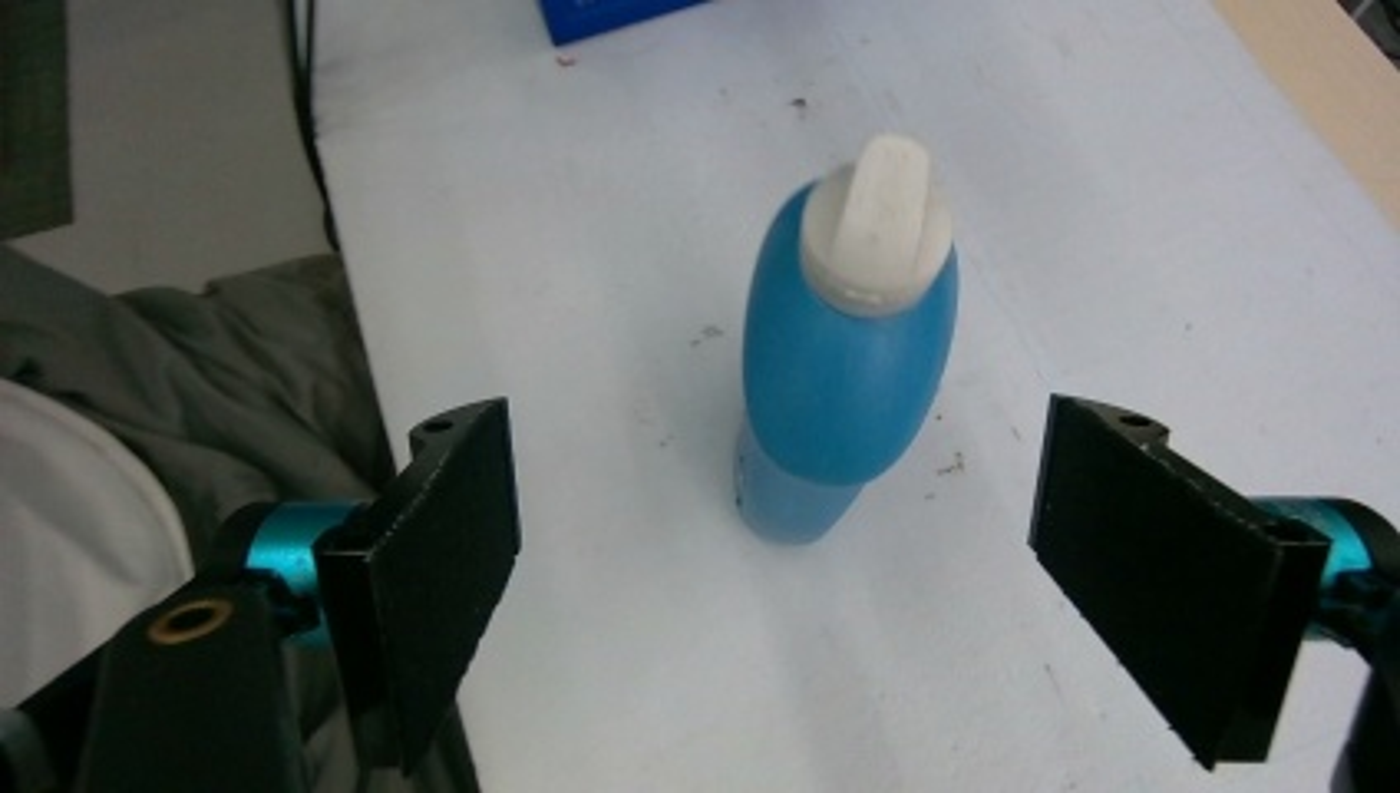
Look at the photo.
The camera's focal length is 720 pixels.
Prompt: If the fingers spread to 0.02 m, is the white cap at column 876, row 219 too wide for them? Yes or no?
Response: Yes

Prompt: To move the white cap at column 876, row 219 onto the spot where the bottle at column 853, row 292 is, which way and how far in camera left/right, up/down and forward/back? (in m)
Response: 0.004 m left, then 0.015 m down, then 0.003 m forward

